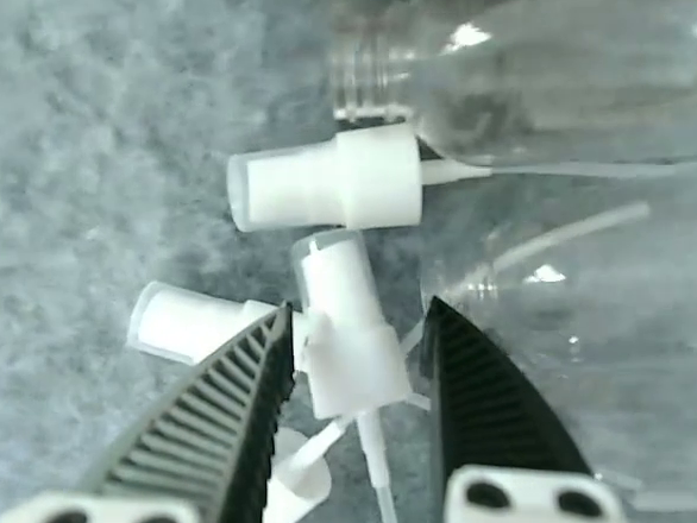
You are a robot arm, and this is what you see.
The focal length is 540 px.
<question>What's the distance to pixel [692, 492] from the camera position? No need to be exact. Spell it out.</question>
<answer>one hundred fifty millimetres</answer>
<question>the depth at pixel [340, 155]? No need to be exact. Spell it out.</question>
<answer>one hundred eight millimetres</answer>
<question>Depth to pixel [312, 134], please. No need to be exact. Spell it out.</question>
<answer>one hundred twenty-one millimetres</answer>
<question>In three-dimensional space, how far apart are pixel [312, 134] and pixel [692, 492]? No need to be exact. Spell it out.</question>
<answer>one hundred forty-four millimetres</answer>
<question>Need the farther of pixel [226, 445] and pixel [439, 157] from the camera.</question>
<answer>pixel [439, 157]</answer>
